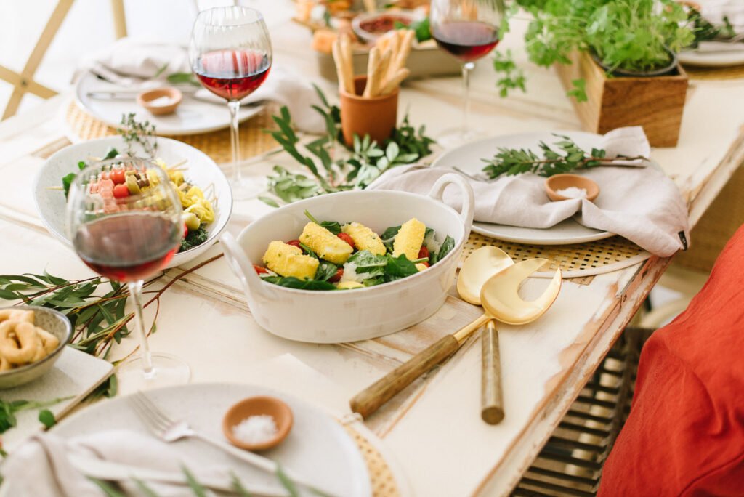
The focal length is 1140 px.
Prompt: Estimate depth: the folded napkin @ 611,211. [m] Tell me briefly.
Response: The camera is 1.41 m from the folded napkin @ 611,211.

Prompt: distance the wine glass with red wine @ 129,245 and the rattan placemat @ 200,141
[m] Tell me briefly.
Response: About 0.61 m, straight-line.

Prompt: Is it the case that the spot at pixel 235,353 lies farther from the camera than the rattan placemat @ 200,141? Reply YES or NO.
Response: NO

Prompt: how far the folded napkin @ 611,211 from the spot at pixel 235,353
[m] Tell me briefly.
Response: That's roughly 0.50 m.

Prompt: When you look at this picture and think about how far things are from the camera, which would you say is nearer, the wine glass with red wine @ 129,245 or the spot at pixel 543,54? Tell me briefly.
Response: It's the wine glass with red wine @ 129,245.

